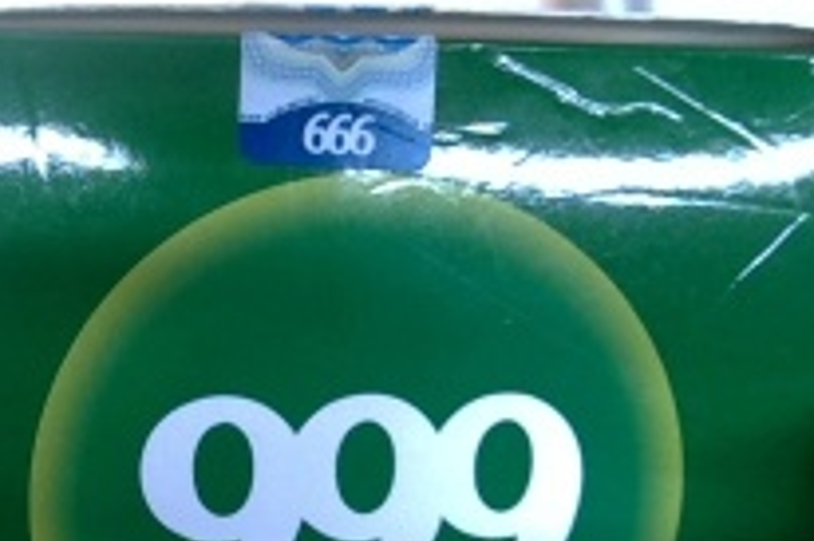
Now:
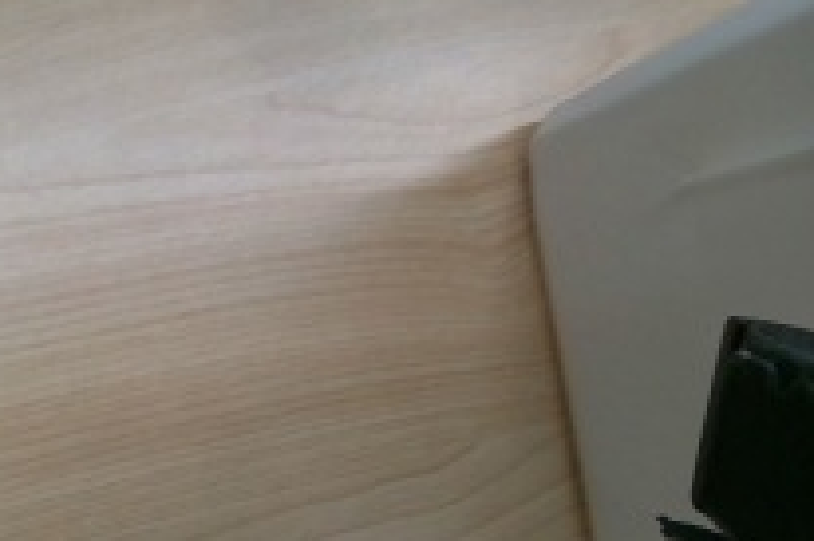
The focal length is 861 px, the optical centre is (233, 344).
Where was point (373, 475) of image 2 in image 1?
out of view
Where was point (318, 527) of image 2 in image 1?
out of view
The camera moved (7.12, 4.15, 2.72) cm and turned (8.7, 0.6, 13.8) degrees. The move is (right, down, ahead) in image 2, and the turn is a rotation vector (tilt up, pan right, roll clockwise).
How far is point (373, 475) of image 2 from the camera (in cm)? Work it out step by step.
Same point in image 1: out of view, so can't triangulate
Estimated depth ≈ 21.3 cm
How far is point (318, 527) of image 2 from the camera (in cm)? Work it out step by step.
Same point in image 1: out of view, so can't triangulate
Estimated depth ≈ 21.1 cm
